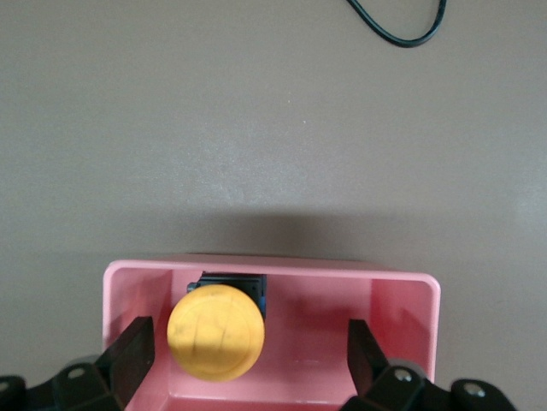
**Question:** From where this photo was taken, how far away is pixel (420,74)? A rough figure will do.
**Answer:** 21 centimetres

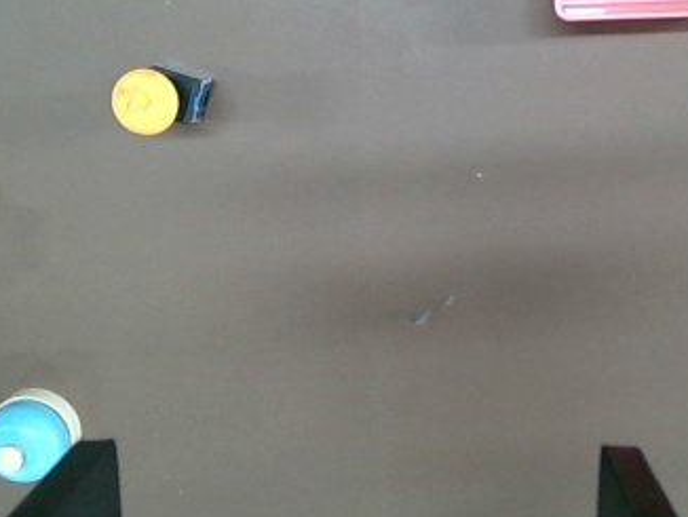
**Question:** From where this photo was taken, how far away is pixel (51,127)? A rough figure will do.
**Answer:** 57 centimetres

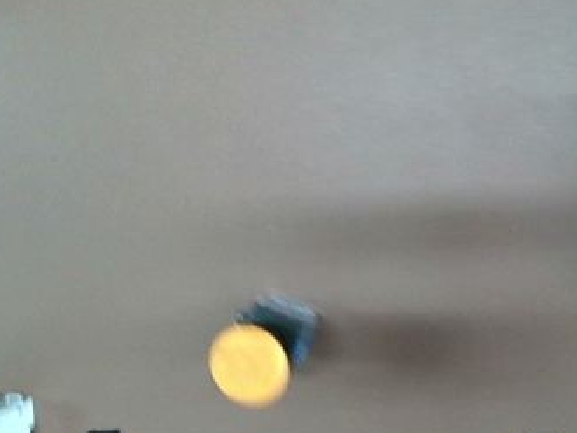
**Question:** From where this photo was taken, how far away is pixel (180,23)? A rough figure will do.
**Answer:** 41 centimetres

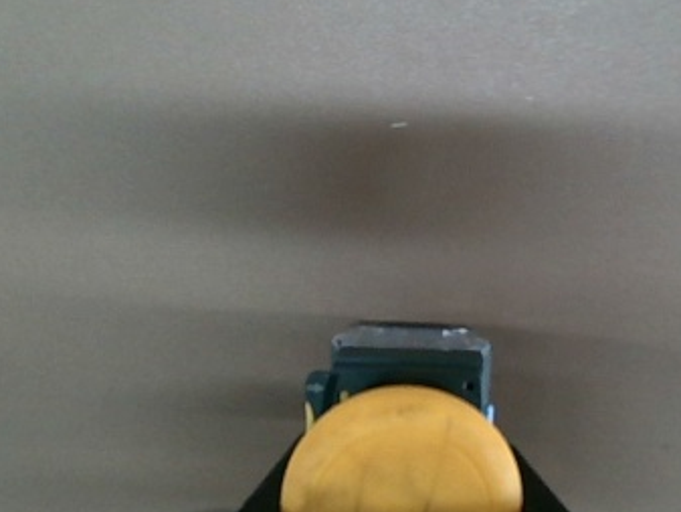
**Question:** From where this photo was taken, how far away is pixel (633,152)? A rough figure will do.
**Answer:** 19 centimetres

